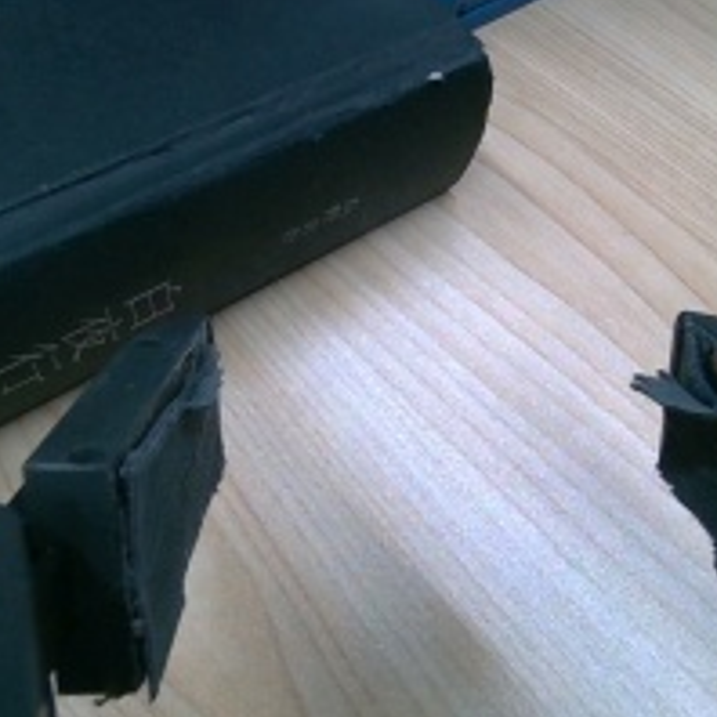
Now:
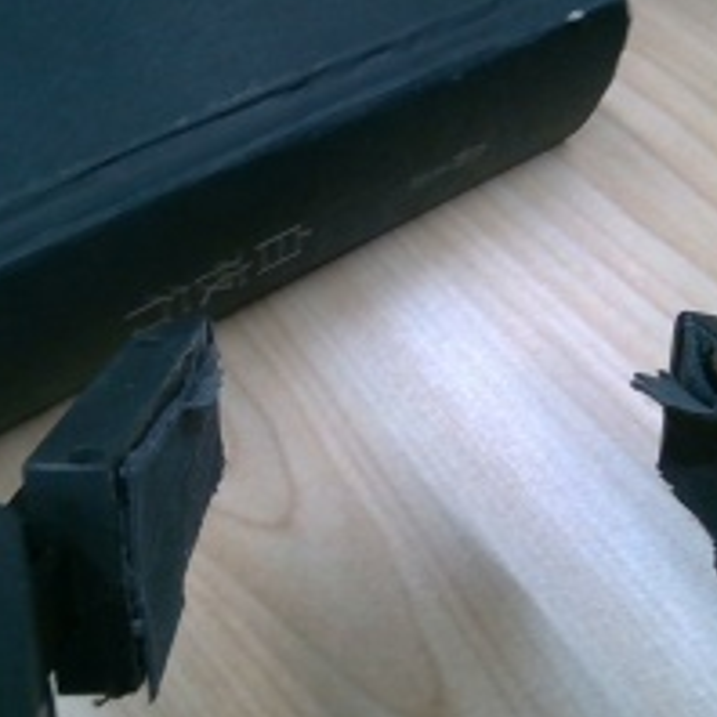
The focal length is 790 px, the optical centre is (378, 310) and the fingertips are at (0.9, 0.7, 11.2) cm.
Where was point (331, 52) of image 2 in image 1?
[194, 118]
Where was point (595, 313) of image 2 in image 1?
[473, 356]
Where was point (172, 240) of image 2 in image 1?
[34, 301]
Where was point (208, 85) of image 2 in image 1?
[72, 151]
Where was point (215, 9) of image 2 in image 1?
[83, 78]
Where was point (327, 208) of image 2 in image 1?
[197, 265]
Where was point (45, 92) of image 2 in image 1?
out of view
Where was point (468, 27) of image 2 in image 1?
[330, 89]
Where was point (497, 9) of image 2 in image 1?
[359, 72]
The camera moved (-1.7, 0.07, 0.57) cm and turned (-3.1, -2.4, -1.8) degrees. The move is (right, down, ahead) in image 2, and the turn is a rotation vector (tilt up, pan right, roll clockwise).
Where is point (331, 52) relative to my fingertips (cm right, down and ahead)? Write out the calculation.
Same point in image 1: (194, 118)
Lens distortion: small
Corrected for the turn = (194, 118) rotated by (3.1, 2.4, 1.8) degrees = (233, 69)
Shift in x = 233 - 331 = -98 px
Pixels from centre = 233 - 378 = -145 px
Depth = (focal length * move right - pixels from centre * move ahead) / shift = (790 * (-1.7) - (-145) * 0.57) / (-98) = (-1343 - (-82.65)) / (-98) = -1260.35 / (-98) = 12.9 cm
Right of the camera = (x - centre x) * depth / focal length = (331 - 378) * 12.9 / 790 = -0.8 cm
Down from the camera = (y - centre y) * depth / focal length = (52 - 310) * 12.9 / 790 = -4.2 cm
From the fingertips = (right, down, depth) - fingertips = (-0.8, -4.2, 12.9) - (0.9, 0.7, 11.2) = (-1.7, -4.9, 1.7) cm
Is that point where the fingertips would close? no
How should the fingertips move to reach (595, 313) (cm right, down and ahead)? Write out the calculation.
Same point in image 1: (473, 356)
Lens distortion: small
Corrected for the turn = (473, 356) rotated by (3.1, 2.4, 1.8) degrees = (506, 317)
Shift in x = 506 - 595 = -89 px
Pixels from centre = 506 - 378 = 128 px
Depth = (focal length * move right - pixels from centre * move ahead) / shift = (790 * (-1.7) - 128 * 0.57) / (-89) = (-1343 - 72.96) / (-89) = -1415.96 / (-89) = 15.9 cm
Right of the camera = (x - centre x) * depth / focal length = (595 - 378) * 15.9 / 790 = 4.4 cm
Down from the camera = (y - centre y) * depth / focal length = (313 - 310) * 15.9 / 790 = 0.1 cm
From the fingertips = (right, down, depth) - fingertips = (4.4, 0.1, 15.9) - (0.9, 0.7, 11.2) = (3.5, -0.6, 4.7) cm
Is that point where the fingertips would close? no
